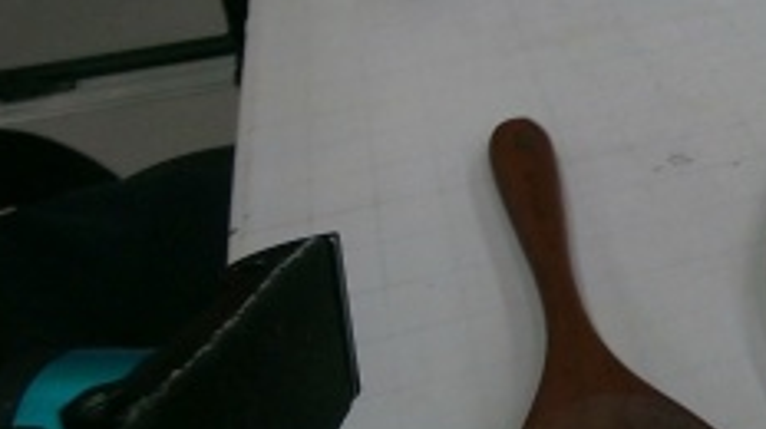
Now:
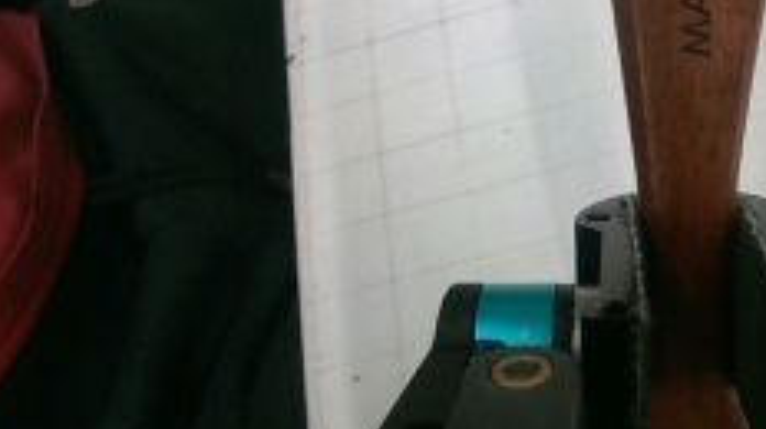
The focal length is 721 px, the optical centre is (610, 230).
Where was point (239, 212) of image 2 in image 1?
hidden
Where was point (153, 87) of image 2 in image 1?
[58, 285]
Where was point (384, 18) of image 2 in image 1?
[324, 201]
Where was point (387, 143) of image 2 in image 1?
hidden
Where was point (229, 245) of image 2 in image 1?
out of view
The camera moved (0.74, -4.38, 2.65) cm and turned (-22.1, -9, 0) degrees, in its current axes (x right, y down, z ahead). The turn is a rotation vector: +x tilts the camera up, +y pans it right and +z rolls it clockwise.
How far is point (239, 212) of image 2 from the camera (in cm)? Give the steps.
Match in image 1: hidden, so can't triangulate
Depth by eye: about 31.7 cm
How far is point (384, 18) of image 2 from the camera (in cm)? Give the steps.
Match in image 1: (324, 201)
Lens distortion: small
Without the rotation = (324, 201) rotated by (22.1, 9, 0) degrees = (429, -88)
Disparity in y = -88 - 18 = -106 px
Pixels from centre = -88 - 230 = -318 px
Depth = (focal length * move down - pixels from centre * move ahead) / disparity = (721 * (-4.38) - (-318) * 2.65) / (-106) = (-3157.98 - (-842.7)) / (-106) = -2315.28 / (-106) = 21.8 cm
